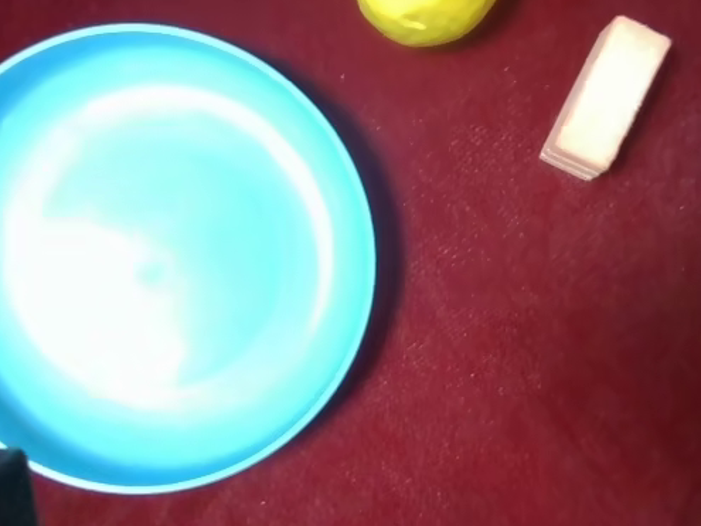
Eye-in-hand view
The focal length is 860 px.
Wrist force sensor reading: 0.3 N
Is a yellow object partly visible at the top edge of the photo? Yes, a yellow object is partly visible at the top edge.
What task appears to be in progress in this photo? The task is not certain, but the scene is consistent with picking up small objects and placing them in the round blue dish.
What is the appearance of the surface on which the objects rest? The objects rest on a dark red surface.
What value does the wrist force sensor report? 0.3 N
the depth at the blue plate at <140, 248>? 16.4 inches
